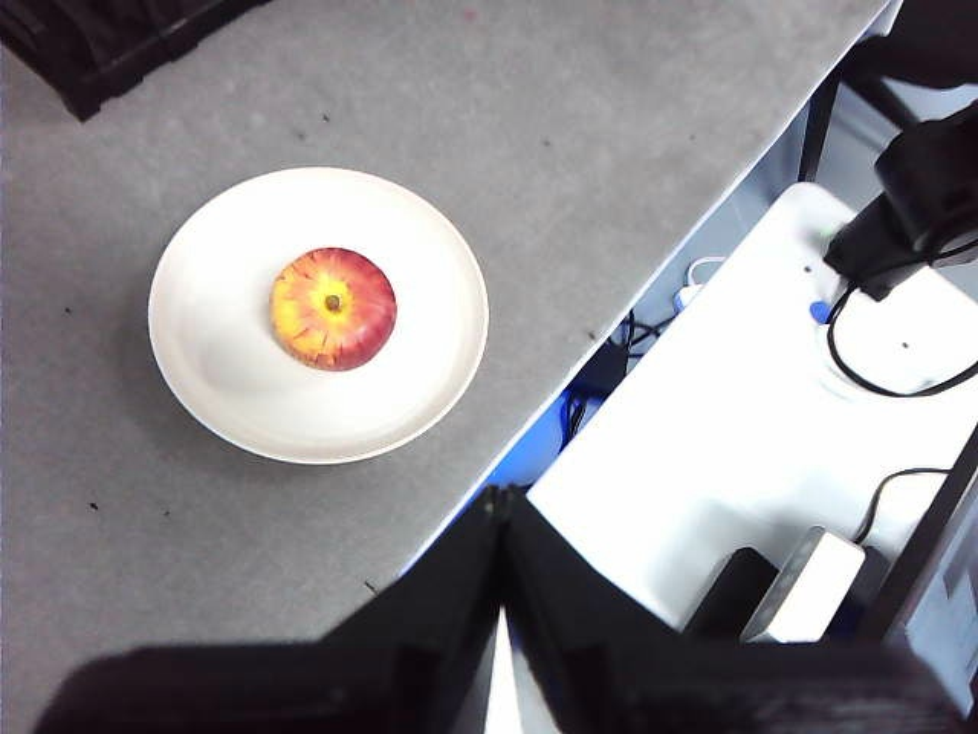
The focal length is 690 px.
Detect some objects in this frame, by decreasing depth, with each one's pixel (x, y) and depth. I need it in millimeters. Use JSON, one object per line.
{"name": "black plastic crate", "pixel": [92, 52], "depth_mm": 447}
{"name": "white plate", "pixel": [216, 349], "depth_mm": 417}
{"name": "red apple", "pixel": [333, 309], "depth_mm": 388}
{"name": "white power adapter", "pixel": [806, 595], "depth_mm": 320}

